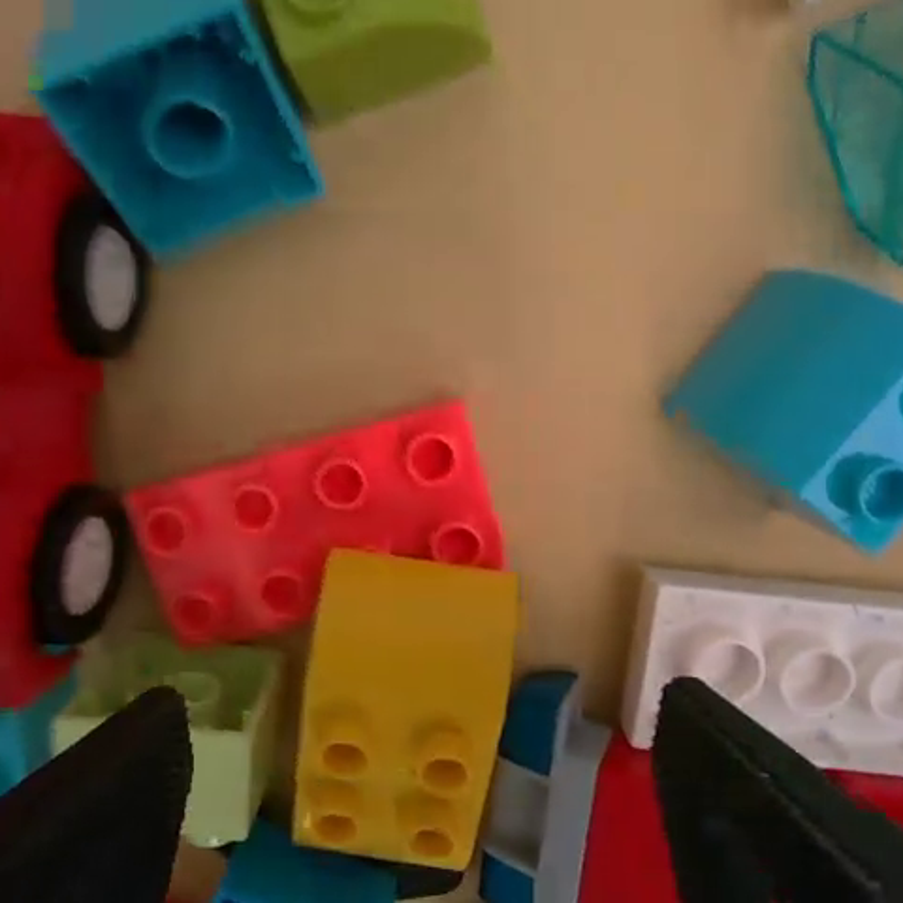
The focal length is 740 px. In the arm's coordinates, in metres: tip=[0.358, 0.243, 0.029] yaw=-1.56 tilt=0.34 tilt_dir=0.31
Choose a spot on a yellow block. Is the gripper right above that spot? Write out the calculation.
Yellow block: pixel (409, 680)
Where the gripper would land: (437, 662)
Offset right in the picture ≈ -0.005 m
Offset up in the picture ≈ -0.003 m
Picture right, in the arm's axes = (cos(yaw), sin(yaw)) = (cos(-1.56), sin(-1.56)) = (0.011, -1.000)
Picture up, in the arm's axes = (-sin(yaw), cos(yaw)) = (1.000, 0.011)
Move = offset right × picture right + offset up × picture up = -0.005 × (0.011, -1.000) + (-0.003) × (1.000, 0.011) = (-0.003, 0.005) m
New position = tip + move = (0.358, 0.243) + (-0.003, 0.005) = (0.355, 0.248) m
Distance to move = √((-0.003)² + 0.005²) = 0.006 m
Lined up (within 0.02 m)? 0.006 < 0.02, so yes
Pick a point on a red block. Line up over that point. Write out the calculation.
Red block: pixel (320, 510)
Where the gripper would land: (437, 662)
Offset right in the picture ≈ -0.022 m
Offset up in the picture ≈ 0.020 m
Picture right, in the arm's axes = (cos(yaw), sin(yaw)) = (cos(-1.56), sin(-1.56)) = (0.011, -1.000)
Picture up, in the arm's axes = (-sin(yaw), cos(yaw)) = (1.000, 0.011)
Move = offset right × picture right + offset up × picture up = -0.022 × (0.011, -1.000) + 0.020 × (1.000, 0.011) = (0.020, 0.022) m
New position = tip + move = (0.358, 0.243) + (0.020, 0.022) = (0.378, 0.265) m
Distance to move = √(0.020² + 0.022²) = 0.030 m
Lined up already (within 0.02 m)? 0.030 ≥ 0.02, so no
